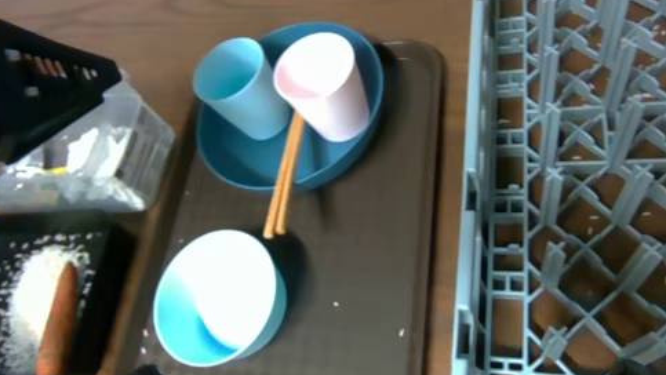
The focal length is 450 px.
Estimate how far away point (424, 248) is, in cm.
39.5
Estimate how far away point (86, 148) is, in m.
0.50
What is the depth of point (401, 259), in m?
0.40
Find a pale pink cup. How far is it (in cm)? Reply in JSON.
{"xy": [323, 62], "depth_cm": 42.2}
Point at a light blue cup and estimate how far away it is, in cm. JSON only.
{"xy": [235, 73], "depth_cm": 45.7}
